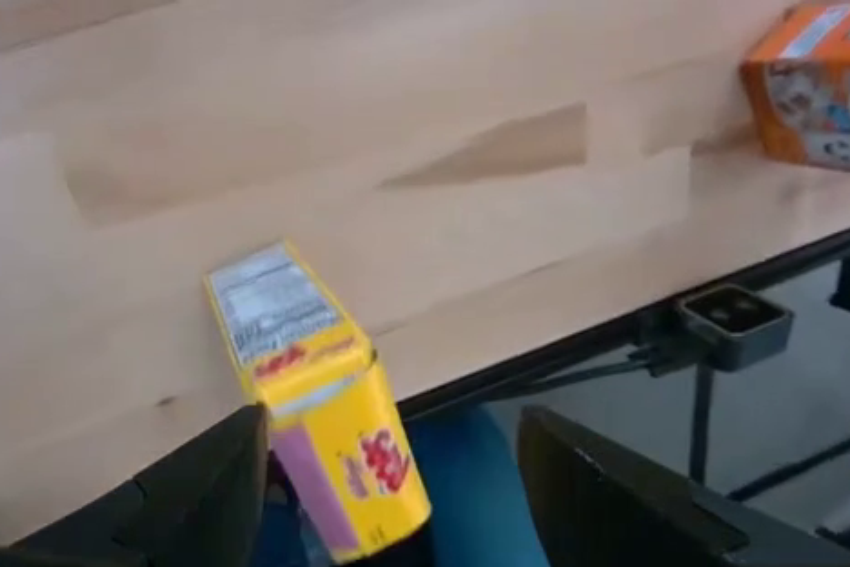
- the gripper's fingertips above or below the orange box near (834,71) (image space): below
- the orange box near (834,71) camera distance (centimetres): 27.5
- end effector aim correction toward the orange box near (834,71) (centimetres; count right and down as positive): [21.9, -7.7]
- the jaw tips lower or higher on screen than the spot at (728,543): higher
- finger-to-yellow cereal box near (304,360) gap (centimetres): 6.9
